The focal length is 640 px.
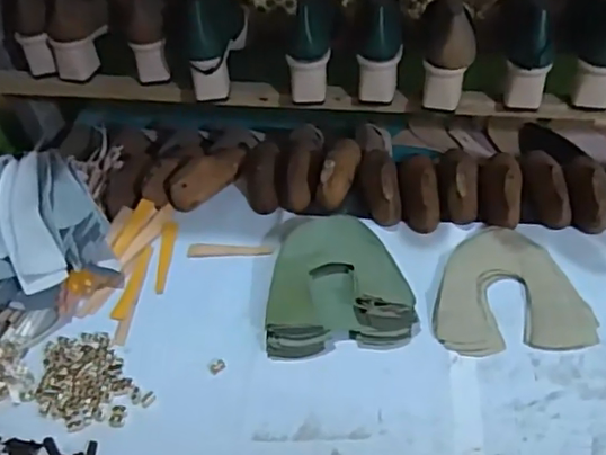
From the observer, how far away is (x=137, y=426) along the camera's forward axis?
27.31 inches

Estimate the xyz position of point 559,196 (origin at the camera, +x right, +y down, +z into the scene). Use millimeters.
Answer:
(324, -39, 812)

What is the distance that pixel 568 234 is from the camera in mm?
819

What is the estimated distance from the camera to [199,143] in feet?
3.465

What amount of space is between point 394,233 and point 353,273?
0.347 ft

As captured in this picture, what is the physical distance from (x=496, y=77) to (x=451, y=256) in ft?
0.825

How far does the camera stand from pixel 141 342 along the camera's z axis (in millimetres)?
766

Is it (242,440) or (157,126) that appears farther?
(157,126)

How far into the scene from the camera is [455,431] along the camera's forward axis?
66.1 cm

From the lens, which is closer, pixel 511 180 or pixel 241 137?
pixel 511 180

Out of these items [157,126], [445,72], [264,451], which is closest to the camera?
[264,451]

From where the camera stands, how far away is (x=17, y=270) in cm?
74.4

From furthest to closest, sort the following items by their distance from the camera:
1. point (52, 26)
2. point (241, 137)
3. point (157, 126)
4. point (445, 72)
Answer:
point (157, 126) → point (241, 137) → point (52, 26) → point (445, 72)

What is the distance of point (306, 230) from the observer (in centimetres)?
82.0

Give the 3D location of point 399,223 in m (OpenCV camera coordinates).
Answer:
(0.129, -0.005, 0.857)

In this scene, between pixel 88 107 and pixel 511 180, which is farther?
pixel 88 107

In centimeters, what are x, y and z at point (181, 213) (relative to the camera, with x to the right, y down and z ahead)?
(-16.9, -2.0, 89.4)

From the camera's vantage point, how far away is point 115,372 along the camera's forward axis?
737 millimetres

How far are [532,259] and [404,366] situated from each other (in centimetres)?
21.7

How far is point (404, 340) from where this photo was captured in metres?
0.733

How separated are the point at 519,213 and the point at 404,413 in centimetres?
32.2

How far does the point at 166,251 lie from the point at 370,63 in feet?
1.198

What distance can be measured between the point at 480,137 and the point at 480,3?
230 mm
